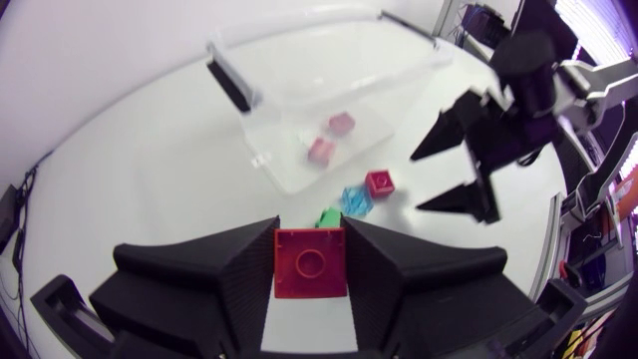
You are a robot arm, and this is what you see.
closer: pixel 229,248 or the red brick at 310,263: Pixel 229,248
pixel 442,316 depth value: 3.1 centimetres
measured depth of pixel 464,161: 35.9 centimetres
depth offset pixel 467,225 relative to pixel 327,271: 19.0 centimetres
distance between the red brick at 310,263 and pixel 327,271: 0.8 centimetres
